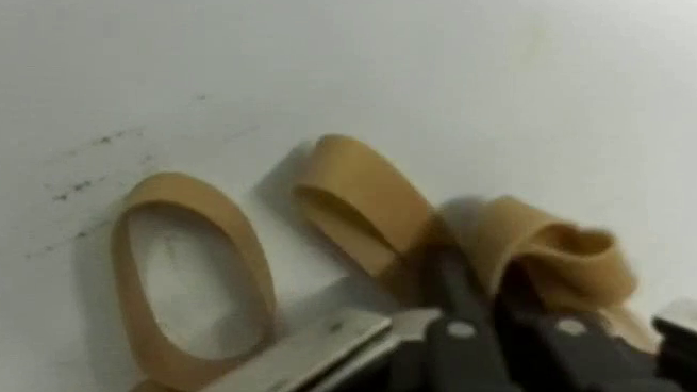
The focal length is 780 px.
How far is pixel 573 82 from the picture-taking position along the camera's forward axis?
16.2 centimetres

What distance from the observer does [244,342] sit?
18.3cm

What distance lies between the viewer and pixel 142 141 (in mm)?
163

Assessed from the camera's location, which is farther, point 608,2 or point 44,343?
point 44,343

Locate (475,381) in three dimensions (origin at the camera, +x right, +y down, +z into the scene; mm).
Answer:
(18, 26, 111)

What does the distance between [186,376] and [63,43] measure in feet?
0.259

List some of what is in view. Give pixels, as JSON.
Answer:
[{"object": "flat band", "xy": [371, 191]}, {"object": "crumpled band", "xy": [571, 284]}]

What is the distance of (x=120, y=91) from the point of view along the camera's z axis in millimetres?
159

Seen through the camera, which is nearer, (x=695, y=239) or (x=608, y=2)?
(x=608, y=2)

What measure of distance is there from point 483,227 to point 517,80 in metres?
0.031

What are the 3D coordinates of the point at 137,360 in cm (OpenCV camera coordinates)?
(-4.9, 3.9, 18.1)

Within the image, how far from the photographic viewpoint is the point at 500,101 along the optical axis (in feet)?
0.535

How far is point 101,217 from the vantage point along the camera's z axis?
170 millimetres

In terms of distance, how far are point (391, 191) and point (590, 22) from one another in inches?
2.05

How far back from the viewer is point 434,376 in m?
0.115

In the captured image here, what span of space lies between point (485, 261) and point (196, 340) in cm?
7.2

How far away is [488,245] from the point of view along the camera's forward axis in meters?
0.157

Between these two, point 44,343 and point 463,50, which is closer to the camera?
point 463,50
